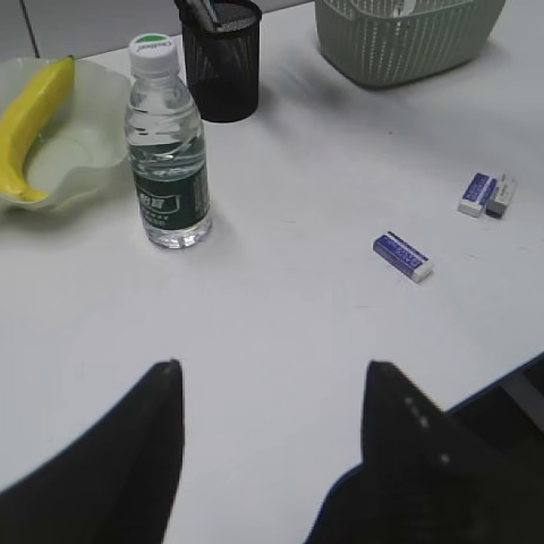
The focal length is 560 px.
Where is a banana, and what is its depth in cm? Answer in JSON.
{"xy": [28, 112], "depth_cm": 53.4}
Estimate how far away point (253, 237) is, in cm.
48.7
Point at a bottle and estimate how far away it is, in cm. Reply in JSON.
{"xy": [164, 129], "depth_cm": 39.3}
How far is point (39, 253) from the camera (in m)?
0.471
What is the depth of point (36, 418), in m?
0.374
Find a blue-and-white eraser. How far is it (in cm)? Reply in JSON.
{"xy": [389, 246], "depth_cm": 46.7}
